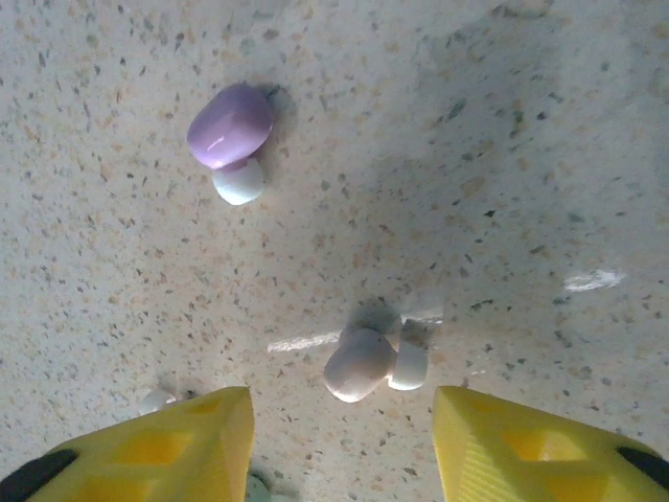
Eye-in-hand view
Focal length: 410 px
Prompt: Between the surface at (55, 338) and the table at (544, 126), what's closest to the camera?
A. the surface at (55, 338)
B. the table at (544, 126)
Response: B

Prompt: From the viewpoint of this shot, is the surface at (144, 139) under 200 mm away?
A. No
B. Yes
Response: B

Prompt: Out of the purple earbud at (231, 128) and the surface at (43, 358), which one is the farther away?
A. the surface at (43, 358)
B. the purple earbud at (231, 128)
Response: A

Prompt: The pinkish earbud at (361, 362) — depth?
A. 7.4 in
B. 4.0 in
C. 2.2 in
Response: B

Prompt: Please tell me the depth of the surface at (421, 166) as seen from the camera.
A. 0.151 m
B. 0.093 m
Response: B

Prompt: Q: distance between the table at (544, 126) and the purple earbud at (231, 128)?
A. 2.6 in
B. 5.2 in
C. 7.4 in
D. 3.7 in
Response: A

